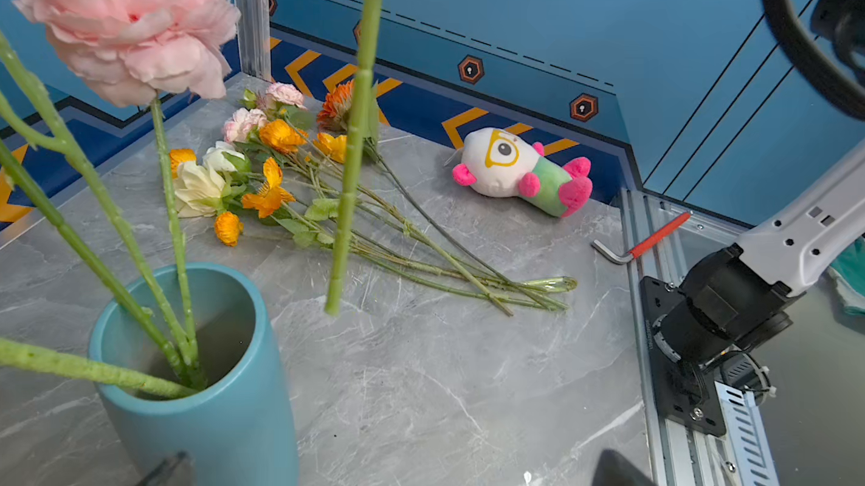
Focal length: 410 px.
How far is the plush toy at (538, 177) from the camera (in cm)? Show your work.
Physical span ≈ 18.9 cm
Endpoints: (463, 152), (589, 194)
Span in the image = √((589 - 463)² + (194 - 152)²) = 133 px
Depth = focal length · physical span / span in the image = 410 · 18.9 / 133 = 58.3 cm
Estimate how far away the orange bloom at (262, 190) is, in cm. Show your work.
Physical span ≈ 5.3 cm
Endpoints: (242, 203), (281, 179)
Span in the image = √((281 - 242)² + (203 - 179)²) = 46 px
Depth = focal length · physical span / span in the image = 410 · 5.3 / 46 = 47.2 cm
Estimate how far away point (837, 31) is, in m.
0.174
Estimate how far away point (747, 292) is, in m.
0.402
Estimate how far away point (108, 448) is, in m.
0.332
